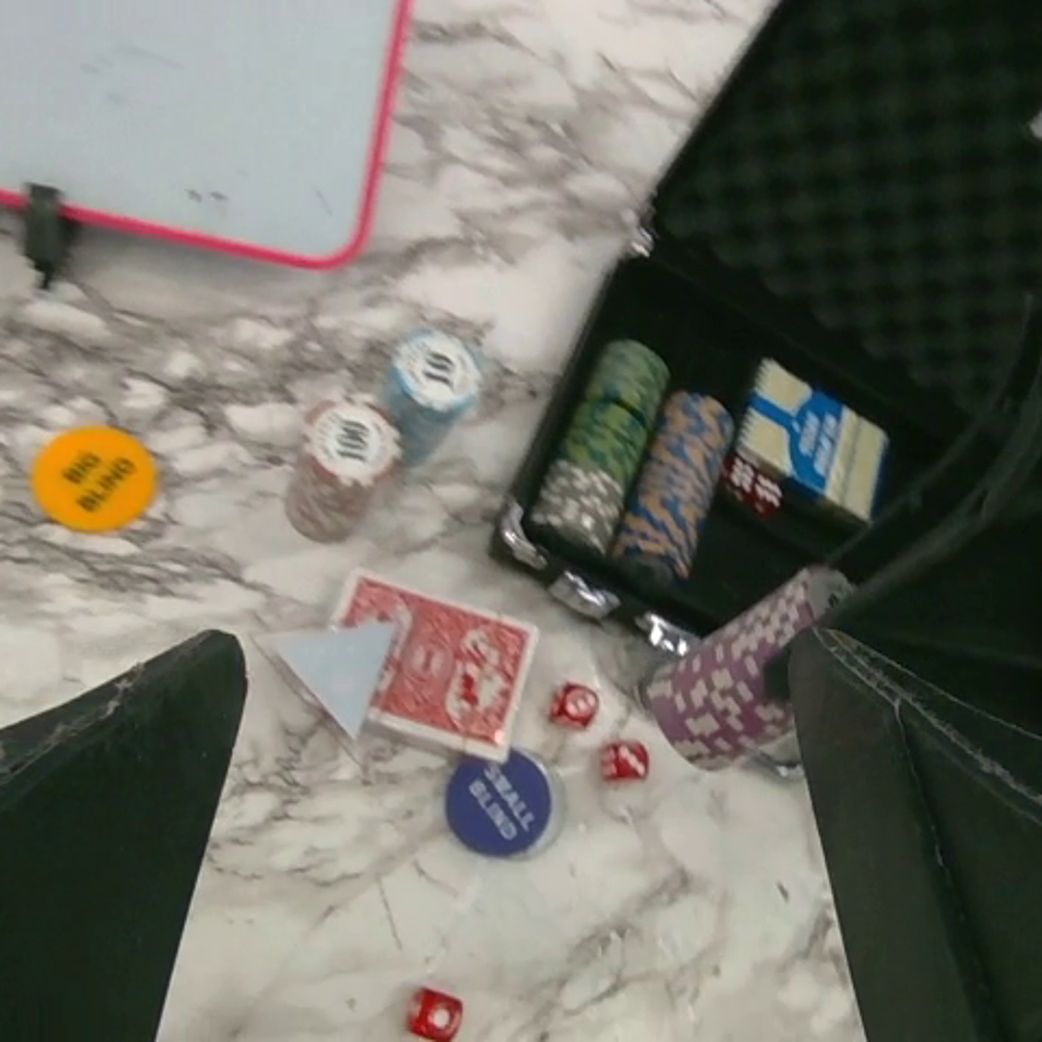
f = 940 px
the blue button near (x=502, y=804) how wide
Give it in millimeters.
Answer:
~51 mm
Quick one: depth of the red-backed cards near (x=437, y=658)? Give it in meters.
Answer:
~0.413 m
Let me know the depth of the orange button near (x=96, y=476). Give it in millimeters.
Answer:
~405 mm
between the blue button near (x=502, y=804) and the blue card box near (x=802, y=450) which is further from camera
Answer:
The blue card box
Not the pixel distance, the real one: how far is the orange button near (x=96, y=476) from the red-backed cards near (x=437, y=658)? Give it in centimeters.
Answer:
~16.7 cm
